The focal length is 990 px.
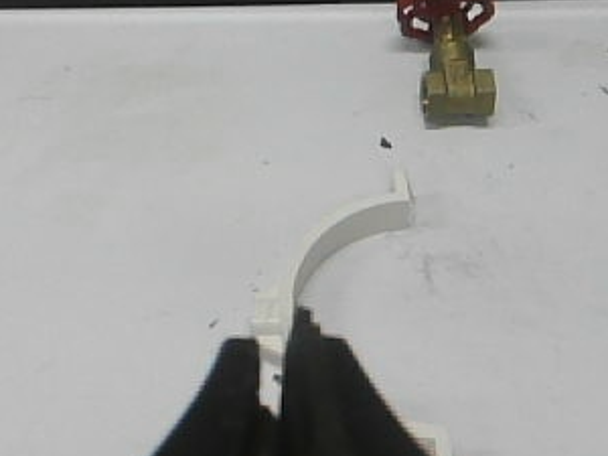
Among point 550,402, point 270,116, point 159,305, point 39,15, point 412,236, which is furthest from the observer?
point 39,15

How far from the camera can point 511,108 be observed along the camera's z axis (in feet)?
1.67

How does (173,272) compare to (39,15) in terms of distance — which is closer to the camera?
(173,272)

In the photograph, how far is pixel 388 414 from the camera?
10.4 cm

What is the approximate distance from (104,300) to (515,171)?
203 millimetres

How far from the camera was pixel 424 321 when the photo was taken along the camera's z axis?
42.3cm

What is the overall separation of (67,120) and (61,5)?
94 millimetres

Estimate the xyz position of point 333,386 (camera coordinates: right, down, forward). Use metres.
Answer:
(0.003, 0.017, 0.109)

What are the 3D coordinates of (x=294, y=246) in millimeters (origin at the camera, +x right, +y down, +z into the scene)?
(-4, 8, 449)

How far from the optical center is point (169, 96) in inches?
20.11

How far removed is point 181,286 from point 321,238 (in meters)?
0.06

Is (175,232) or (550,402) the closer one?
(550,402)

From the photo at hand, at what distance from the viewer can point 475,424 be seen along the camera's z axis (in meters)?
0.39

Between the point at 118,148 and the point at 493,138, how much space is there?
0.609 feet

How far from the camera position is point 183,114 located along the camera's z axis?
0.50m

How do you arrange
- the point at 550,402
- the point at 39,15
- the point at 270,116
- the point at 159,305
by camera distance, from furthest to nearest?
the point at 39,15, the point at 270,116, the point at 159,305, the point at 550,402

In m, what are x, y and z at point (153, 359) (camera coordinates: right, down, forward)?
(-0.062, 0.054, 0.408)

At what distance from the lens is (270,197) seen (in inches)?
18.41

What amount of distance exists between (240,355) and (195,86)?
0.41 meters

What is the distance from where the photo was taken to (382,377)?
404 mm

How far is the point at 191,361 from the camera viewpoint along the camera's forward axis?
16.07 inches

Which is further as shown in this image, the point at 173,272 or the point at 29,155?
the point at 29,155
